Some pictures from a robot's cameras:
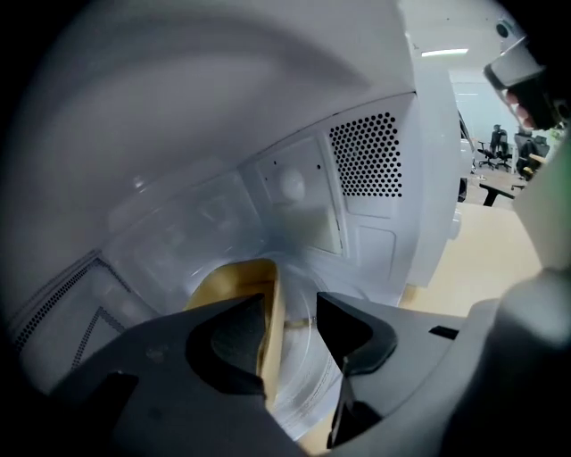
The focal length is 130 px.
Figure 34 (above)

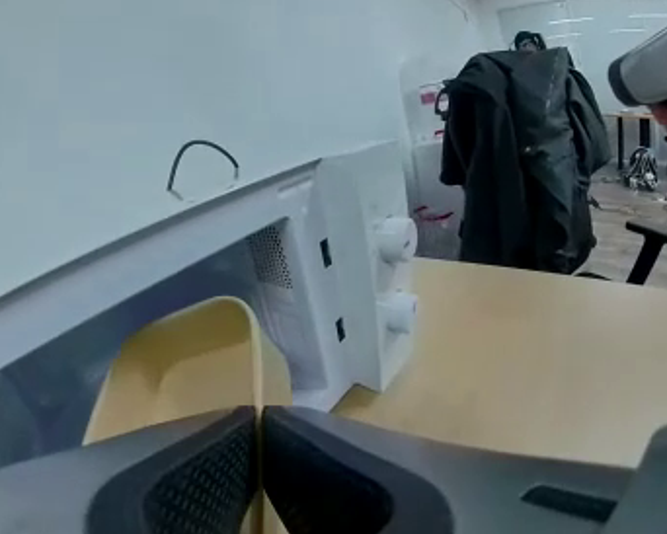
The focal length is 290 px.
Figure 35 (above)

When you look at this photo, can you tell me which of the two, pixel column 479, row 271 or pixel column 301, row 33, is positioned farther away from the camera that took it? pixel column 301, row 33
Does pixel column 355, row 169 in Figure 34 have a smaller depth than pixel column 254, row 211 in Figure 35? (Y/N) Y
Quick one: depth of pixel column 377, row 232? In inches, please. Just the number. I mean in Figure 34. 4.0
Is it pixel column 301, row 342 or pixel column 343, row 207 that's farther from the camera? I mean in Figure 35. pixel column 301, row 342
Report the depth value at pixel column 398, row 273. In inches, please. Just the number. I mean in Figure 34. 4.0
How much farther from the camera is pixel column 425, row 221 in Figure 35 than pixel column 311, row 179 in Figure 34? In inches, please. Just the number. 59.8
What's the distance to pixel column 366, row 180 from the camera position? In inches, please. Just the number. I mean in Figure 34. 3.5
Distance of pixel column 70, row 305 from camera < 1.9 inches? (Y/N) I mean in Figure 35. N
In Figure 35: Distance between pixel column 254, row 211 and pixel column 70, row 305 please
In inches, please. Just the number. 4.7
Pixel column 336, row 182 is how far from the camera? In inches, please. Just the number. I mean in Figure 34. 4.2
